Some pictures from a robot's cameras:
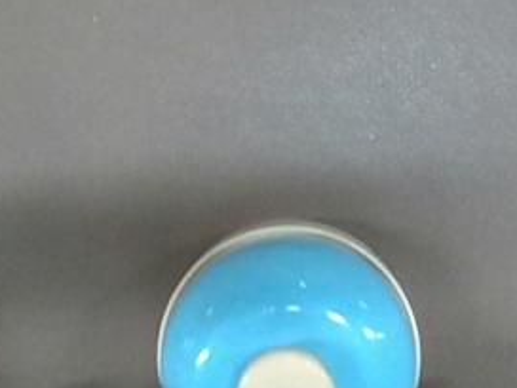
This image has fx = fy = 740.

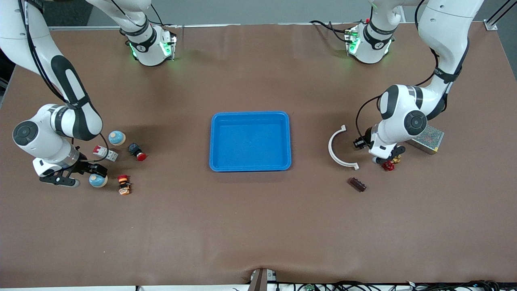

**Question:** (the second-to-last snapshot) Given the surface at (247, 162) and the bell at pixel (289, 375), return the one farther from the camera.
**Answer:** The surface at (247, 162)

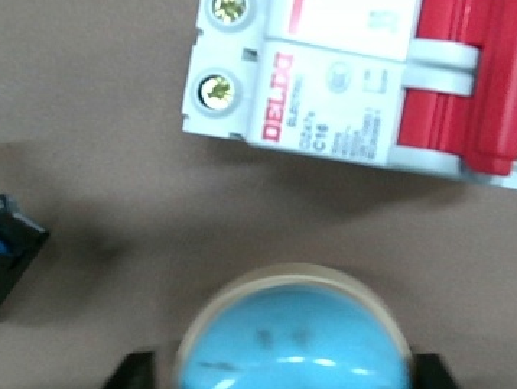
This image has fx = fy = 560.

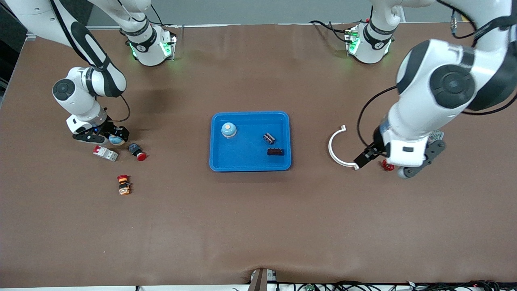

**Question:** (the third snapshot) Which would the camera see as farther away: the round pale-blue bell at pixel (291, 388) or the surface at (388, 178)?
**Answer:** The surface at (388, 178)

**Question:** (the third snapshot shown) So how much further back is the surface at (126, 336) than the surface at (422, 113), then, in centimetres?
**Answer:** 7.7 cm

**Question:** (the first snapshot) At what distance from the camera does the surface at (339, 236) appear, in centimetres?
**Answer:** 18.6 cm

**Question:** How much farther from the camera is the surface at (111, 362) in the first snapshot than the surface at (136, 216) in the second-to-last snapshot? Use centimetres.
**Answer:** 3.3 cm

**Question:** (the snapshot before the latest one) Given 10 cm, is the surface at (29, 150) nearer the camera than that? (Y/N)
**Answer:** N

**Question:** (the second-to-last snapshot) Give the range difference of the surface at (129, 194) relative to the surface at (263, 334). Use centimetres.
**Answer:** 3.1 cm

